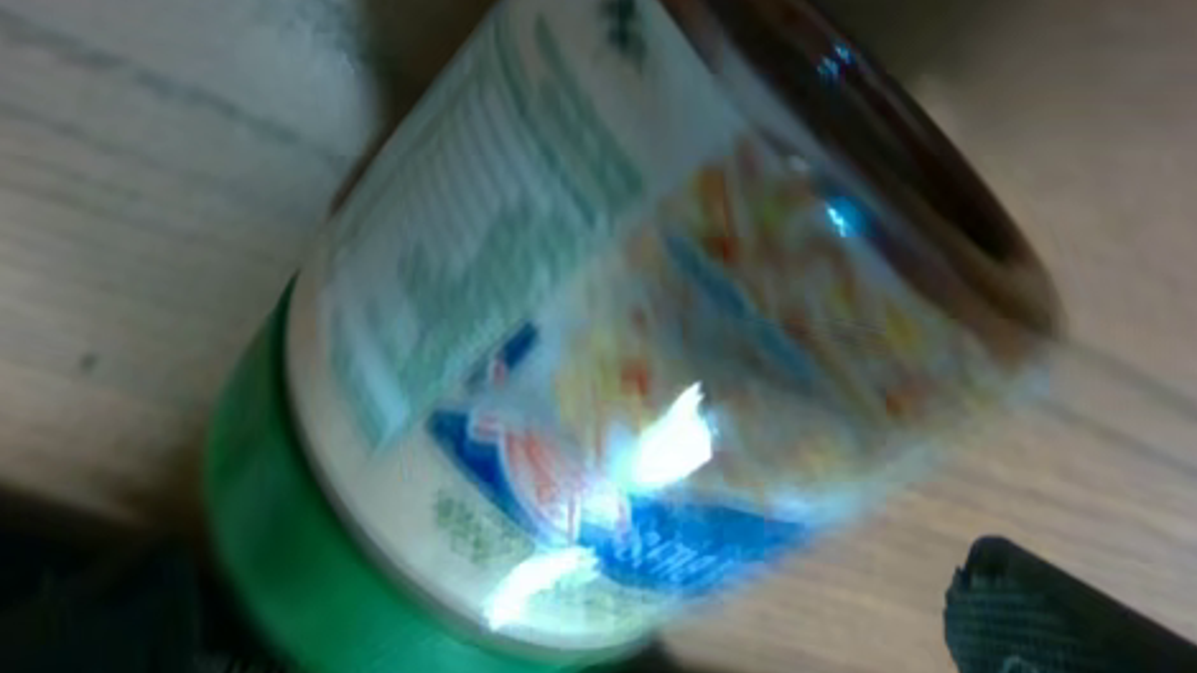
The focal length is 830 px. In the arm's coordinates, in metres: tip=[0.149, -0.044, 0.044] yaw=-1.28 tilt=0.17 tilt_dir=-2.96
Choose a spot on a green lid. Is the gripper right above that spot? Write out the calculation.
Green lid: at (332, 607)
Going straight down, the gripper lands at: (558, 582)
Offset right in the image ~ -0.024 m
Offset up in the image ~ 0.004 m
Image right, in the arm's axes = (cos(yaw), sin(yaw)) = (cos(-1.28), sin(-1.28)) = (0.287, -0.958)
Image up, in the arm's axes = (-sin(yaw), cos(yaw)) = (0.958, 0.287)
Move = offset right * image right + offset up * image up = -0.024 * (0.287, -0.958) + 0.004 * (0.958, 0.287) = (-0.003, 0.024) m
Target = tip + move = (0.149, -0.044) + (-0.003, 0.024) = (0.146, -0.020) m
Length of the move = sqrt((-0.003)**2 + 0.024**2) = 0.024 m
Lined up (within 0.02 m)? 0.024 >= 0.02, so no
